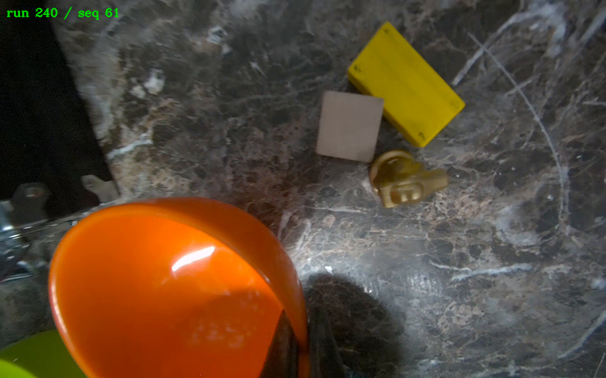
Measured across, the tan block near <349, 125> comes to 30 millimetres.
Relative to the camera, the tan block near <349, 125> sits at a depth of 108 millimetres.
